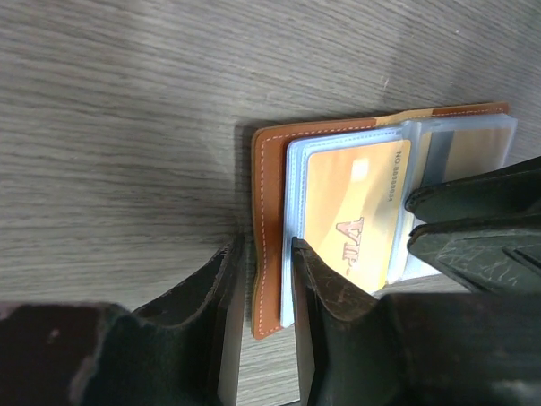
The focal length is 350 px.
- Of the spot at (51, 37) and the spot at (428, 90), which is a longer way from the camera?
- The spot at (428, 90).
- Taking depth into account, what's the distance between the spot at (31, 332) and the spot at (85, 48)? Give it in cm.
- 9 cm.
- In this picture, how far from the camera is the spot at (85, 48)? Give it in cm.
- 10 cm.
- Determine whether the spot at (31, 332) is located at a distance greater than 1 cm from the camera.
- Yes.
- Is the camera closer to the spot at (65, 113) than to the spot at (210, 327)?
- No.
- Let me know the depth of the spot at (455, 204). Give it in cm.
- 17 cm.
